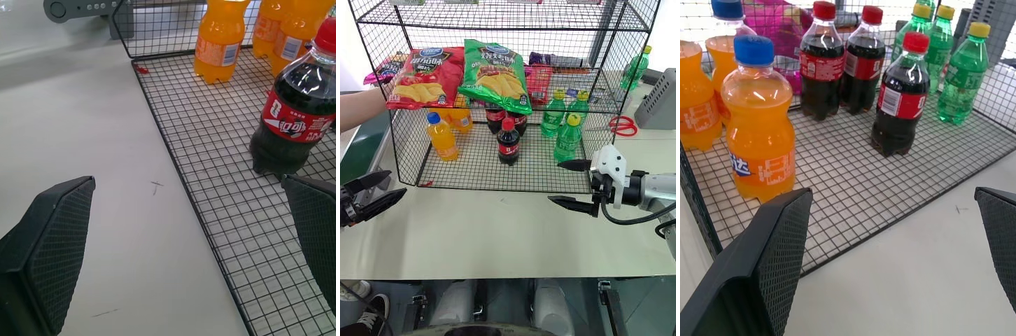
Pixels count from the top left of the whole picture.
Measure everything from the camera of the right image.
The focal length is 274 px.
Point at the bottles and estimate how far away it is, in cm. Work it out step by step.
Position in the image: (761, 126)
Endpoints: (728, 122), (787, 114)
Span in pixels = √((787 − 728)² + (122 − 114)²) = 60 px
Real span ≈ 4.8 cm
Depth = focal length × real span / span in pixels = 274 × 4.8 / 60 = 21.9 cm
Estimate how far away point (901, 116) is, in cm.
33.5
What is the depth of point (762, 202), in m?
0.276
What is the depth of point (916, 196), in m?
0.333
